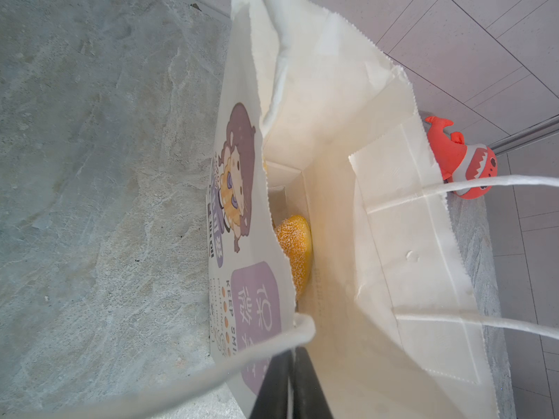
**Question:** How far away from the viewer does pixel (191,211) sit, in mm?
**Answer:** 342

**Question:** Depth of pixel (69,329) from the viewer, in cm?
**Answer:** 26.4

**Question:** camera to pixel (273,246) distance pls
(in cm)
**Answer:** 9.9

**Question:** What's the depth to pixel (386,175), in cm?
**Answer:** 20.4

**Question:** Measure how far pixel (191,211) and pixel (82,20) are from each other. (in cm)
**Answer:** 28.2

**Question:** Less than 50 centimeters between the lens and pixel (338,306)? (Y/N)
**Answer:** Y.

